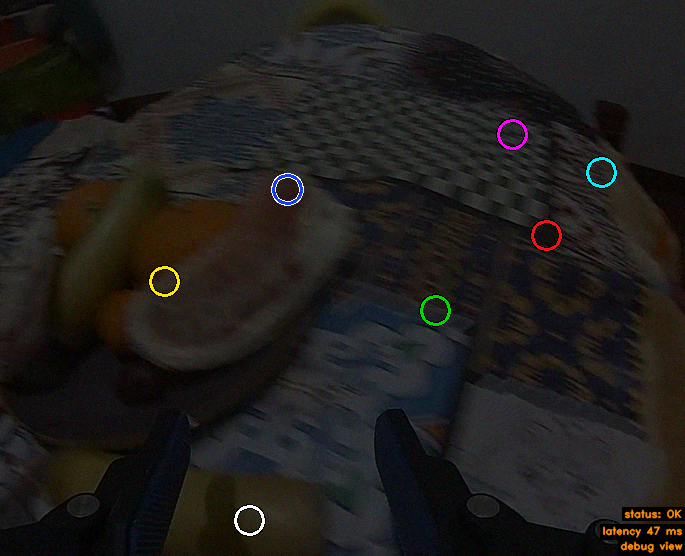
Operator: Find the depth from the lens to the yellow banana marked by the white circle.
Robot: about 12.4cm
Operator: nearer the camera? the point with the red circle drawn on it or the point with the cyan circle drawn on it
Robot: the point with the red circle drawn on it
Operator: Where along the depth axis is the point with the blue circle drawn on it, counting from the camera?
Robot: about 21.4cm
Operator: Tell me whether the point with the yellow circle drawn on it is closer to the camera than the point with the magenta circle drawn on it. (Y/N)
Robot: Y
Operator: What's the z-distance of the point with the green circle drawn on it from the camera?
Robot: about 23.5cm
